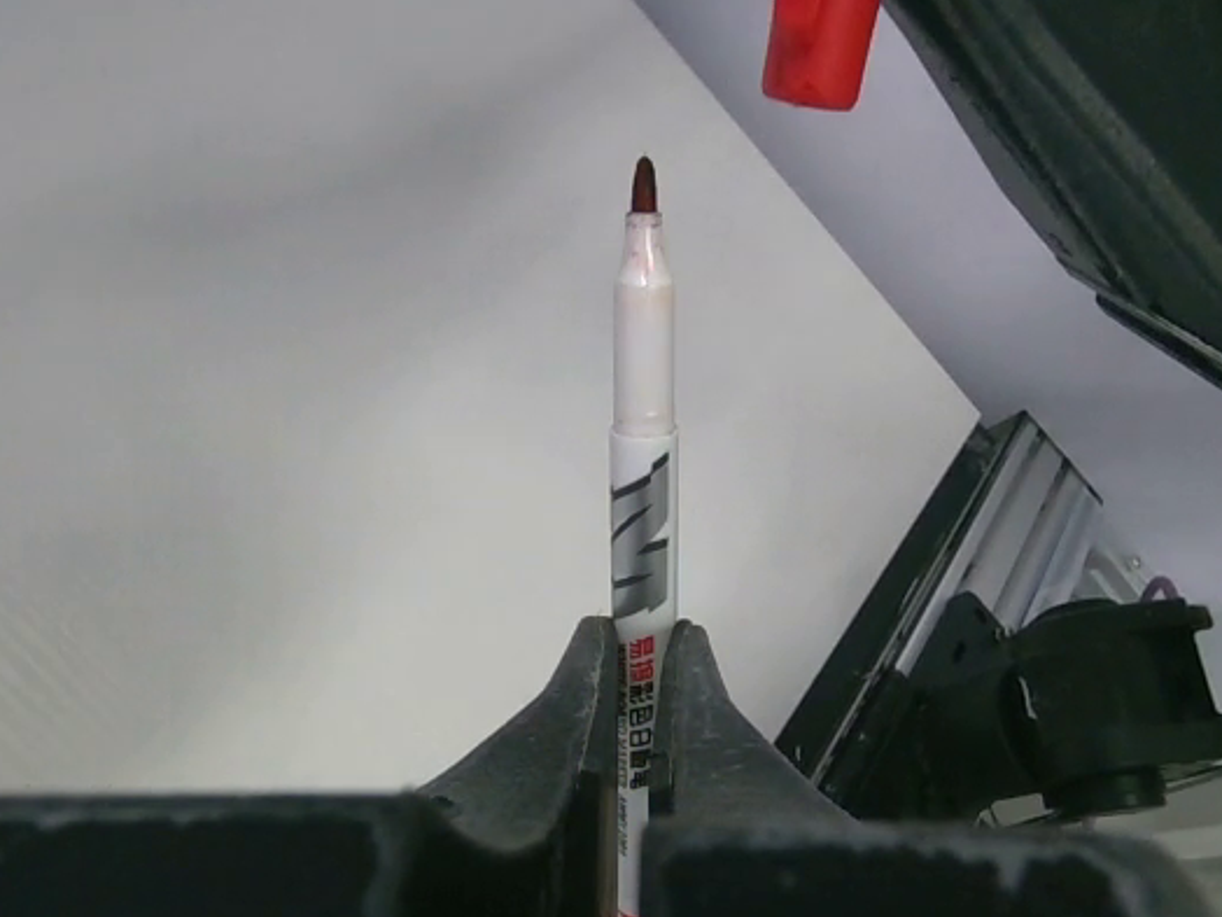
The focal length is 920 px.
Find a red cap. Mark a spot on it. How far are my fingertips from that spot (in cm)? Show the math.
Where the fingertips would meet: pixel (697, 653), depth: about 14.9 cm
Red cap: pixel (824, 12), depth: about 9.5 cm
Forward = object depth - fingertip depth = 9.5 - 14.9 = -5.4 cm
Right of the fingertips: about 1.3 cm
Down from the fingertips: about -7.4 cm
Total distance = sqrt(forward^2 + right^2 + down^2) = sqrt((-5.4)^2 + 1.3^2 + (-7.4)^2) = 9.3 cm
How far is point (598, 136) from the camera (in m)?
0.521
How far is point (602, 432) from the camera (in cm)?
44.2
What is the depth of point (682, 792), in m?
0.082
